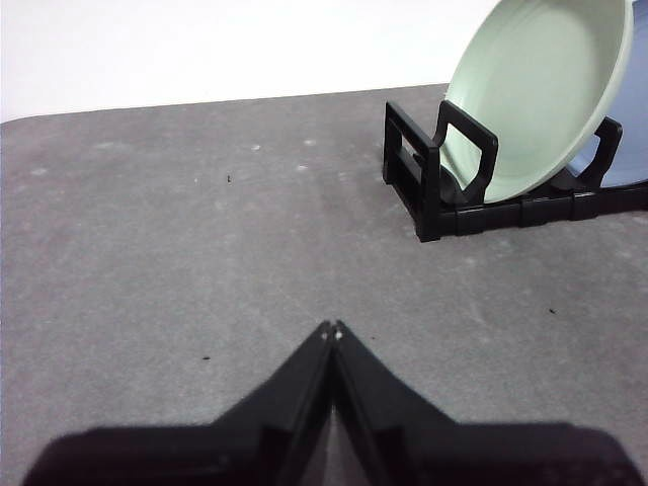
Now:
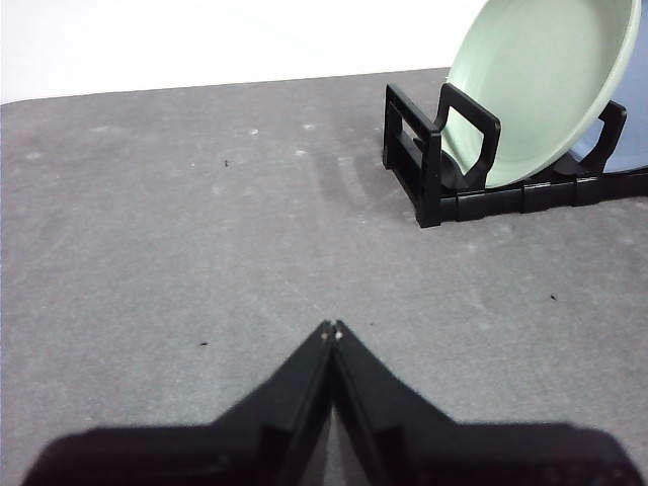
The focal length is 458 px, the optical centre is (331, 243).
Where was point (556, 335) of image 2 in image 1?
[555, 349]
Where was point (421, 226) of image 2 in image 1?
[421, 240]
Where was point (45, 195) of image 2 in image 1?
[50, 211]
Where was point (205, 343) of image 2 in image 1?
[207, 358]
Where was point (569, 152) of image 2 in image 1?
[566, 167]
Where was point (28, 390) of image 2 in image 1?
[33, 404]
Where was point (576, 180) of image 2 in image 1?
[573, 195]
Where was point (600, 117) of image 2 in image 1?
[596, 133]
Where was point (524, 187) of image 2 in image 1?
[523, 202]
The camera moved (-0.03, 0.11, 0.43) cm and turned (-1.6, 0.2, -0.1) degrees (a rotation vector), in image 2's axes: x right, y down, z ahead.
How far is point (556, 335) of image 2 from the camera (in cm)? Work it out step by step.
In image 1: (555, 349)
Lens distortion: small
Corrected for the turn = (555, 349) rotated by (1.6, -0.2, 0.1) degrees = (552, 336)
Disparity in x = 552 - 556 = -4 px, too small to triangulate
Depth ~ 26.5 cm
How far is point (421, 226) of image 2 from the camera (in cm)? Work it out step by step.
In image 1: (421, 240)
Lens distortion: small
Corrected for the turn = (421, 240) rotated by (1.6, -0.2, 0.1) degrees = (419, 227)
Disparity in x = 419 - 421 = -2 px, too small to triangulate
Depth ~ 35.8 cm
